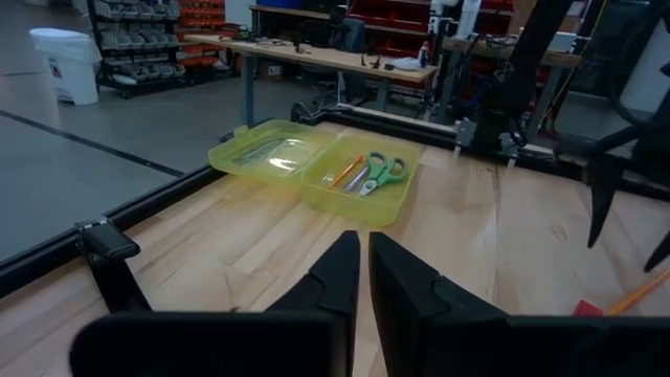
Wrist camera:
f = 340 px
Q: Which way — left or right — should the gripper slide to line up with the green-handled scissors at x=382, y=176?
A. right
B. left
A: A. right
Q: In the camera image, which side of the orange pencil at x=643, y=291 is the gripper on: left or right?
A. right
B. left
A: B. left
Q: Looking at the picture, is the orange pencil at x=643, y=291 down or up from the green-handled scissors at x=382, y=176? Just say which.
A. up
B. down
A: B. down
